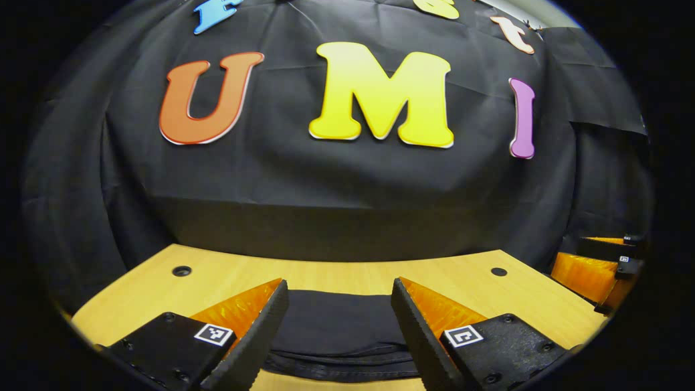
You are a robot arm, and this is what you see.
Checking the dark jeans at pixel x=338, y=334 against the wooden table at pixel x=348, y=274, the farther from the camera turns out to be the wooden table.
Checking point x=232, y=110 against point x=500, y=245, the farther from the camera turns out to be point x=500, y=245.
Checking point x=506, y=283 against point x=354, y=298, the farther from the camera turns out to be point x=506, y=283.
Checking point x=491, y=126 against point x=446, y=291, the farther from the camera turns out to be point x=491, y=126.
